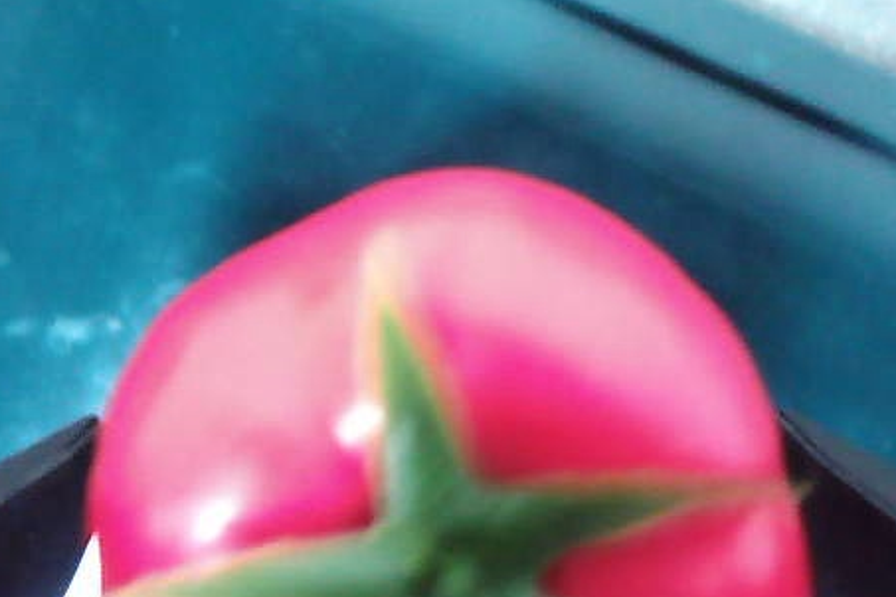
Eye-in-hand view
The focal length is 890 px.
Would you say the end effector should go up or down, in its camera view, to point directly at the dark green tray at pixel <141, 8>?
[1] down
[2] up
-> 2
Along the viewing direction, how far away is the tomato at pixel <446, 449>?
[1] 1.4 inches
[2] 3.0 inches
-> 2
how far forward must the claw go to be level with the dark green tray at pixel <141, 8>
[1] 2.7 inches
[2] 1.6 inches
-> 2
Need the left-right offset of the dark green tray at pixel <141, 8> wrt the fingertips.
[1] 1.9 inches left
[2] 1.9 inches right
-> 1
